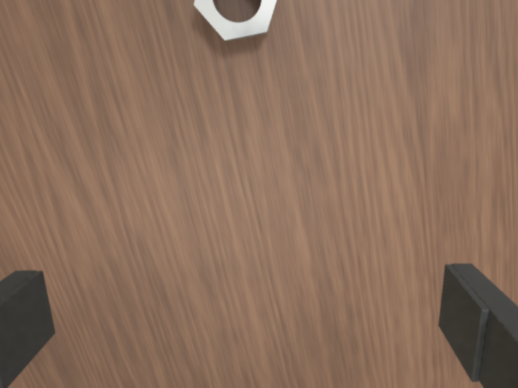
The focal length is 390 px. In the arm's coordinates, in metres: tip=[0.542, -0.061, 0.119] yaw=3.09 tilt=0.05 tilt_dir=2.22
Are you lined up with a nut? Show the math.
Nut: at (235, 29)
Going straight down, the gripper lands at: (260, 180)
Gap right in the picture ≈ -0.008 m
Gap up in the picture ≈ 0.074 m
Picture right, in the arm's axes = (cos(yaw), sin(yaw)) = (cos(3.09), sin(3.09)) = (-0.999, 0.052)
Picture up, in the arm's axes = (-sin(yaw), cos(yaw)) = (-0.052, -0.999)
Move = gap right × picture right + gap up × picture up = -0.008 × (-0.999, 0.052) + 0.074 × (-0.052, -0.999) = (0.004, -0.074) m
Goal = tip + move = (0.542, -0.061) + (0.004, -0.074) = (0.546, -0.135) m
Distance to move = √(0.004² + (-0.074)²) = 0.074 m
Lined up (within 0.02 m)? 0.074 ≥ 0.02, so no
